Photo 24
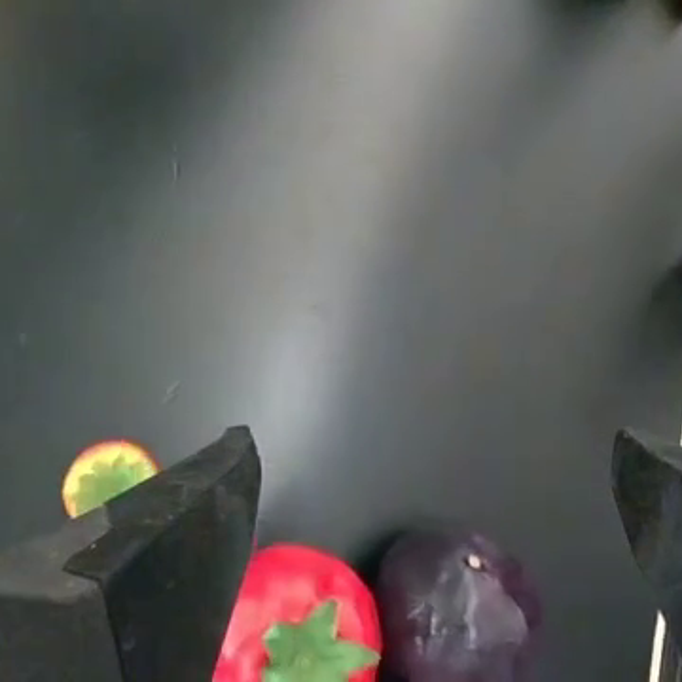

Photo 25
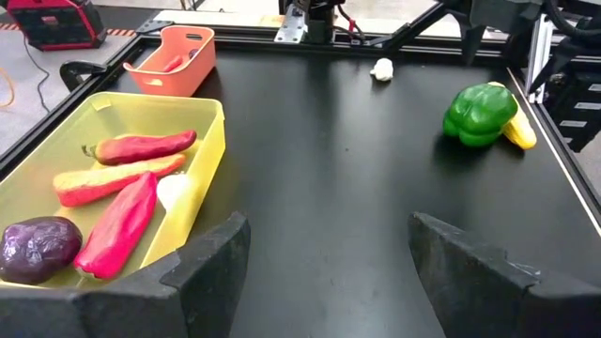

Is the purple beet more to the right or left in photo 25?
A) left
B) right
A

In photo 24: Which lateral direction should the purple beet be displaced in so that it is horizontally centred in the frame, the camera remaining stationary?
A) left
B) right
A

